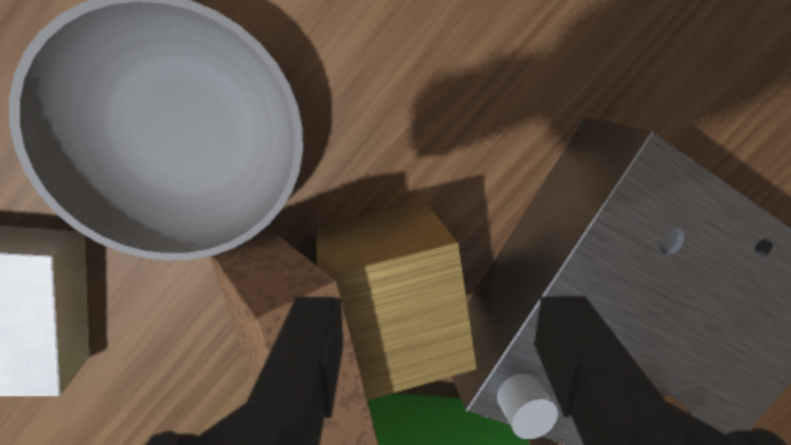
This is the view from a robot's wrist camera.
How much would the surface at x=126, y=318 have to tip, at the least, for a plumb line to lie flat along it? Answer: About 90°.
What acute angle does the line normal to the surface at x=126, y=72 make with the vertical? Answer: About 21°.
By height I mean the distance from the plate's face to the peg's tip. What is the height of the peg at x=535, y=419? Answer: About 16 millimetres.
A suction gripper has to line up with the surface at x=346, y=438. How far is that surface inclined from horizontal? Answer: About 23°.
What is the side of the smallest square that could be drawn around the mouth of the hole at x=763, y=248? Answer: About 10 millimetres.
